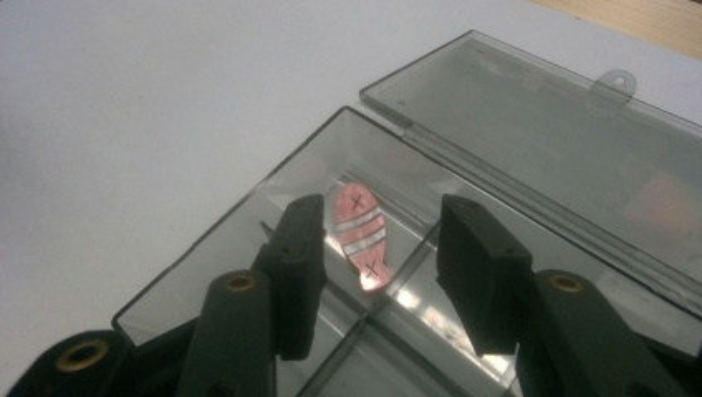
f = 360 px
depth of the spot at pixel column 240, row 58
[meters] 0.25 m.
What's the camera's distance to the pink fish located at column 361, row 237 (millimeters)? 170 mm.
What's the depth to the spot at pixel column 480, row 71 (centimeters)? 22 cm.
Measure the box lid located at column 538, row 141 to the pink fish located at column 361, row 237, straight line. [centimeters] 11 cm.
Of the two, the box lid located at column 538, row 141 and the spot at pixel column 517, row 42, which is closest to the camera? The box lid located at column 538, row 141.
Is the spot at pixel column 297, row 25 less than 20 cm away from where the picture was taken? No.
